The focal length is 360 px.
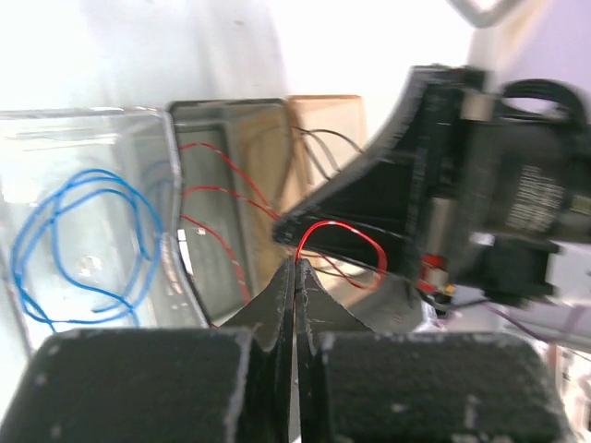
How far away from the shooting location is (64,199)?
20.1 cm

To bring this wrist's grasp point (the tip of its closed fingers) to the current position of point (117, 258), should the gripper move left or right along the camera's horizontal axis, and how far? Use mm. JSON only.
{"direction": "left", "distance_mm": 110}

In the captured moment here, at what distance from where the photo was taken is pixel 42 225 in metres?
0.194

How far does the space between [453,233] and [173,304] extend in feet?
0.612

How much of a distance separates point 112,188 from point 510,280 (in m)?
0.432

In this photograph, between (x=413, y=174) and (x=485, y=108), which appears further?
(x=413, y=174)

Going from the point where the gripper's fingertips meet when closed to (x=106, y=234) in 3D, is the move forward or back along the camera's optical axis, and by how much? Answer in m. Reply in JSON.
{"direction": "forward", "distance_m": 0.068}

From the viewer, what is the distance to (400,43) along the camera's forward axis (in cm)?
43.2

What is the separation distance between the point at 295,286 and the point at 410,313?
40.9 cm

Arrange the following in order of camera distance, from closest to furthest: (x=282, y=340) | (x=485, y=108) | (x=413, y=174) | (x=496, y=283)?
1. (x=282, y=340)
2. (x=485, y=108)
3. (x=413, y=174)
4. (x=496, y=283)

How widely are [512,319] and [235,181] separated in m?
0.751

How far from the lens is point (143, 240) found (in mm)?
233

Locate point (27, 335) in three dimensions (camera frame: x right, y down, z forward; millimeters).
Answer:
(-146, 60, 193)

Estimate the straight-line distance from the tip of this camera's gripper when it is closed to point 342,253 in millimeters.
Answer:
53

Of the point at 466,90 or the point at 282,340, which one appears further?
the point at 466,90

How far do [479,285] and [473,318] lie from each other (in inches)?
8.79

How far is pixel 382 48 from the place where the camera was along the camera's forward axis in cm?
40.5

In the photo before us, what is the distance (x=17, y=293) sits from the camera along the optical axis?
0.188 metres

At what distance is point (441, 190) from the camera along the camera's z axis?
156 millimetres

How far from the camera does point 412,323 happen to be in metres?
0.482

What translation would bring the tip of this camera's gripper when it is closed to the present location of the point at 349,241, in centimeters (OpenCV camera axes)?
(2.9, -0.9, 4.3)

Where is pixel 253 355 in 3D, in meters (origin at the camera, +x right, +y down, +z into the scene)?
(-0.005, 0.014, 0.039)

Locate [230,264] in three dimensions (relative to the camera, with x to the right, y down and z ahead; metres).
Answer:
(-0.053, 0.031, 0.281)

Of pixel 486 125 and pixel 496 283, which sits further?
pixel 496 283

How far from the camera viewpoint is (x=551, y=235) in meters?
0.161

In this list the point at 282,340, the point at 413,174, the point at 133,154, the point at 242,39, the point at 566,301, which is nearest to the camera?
the point at 282,340
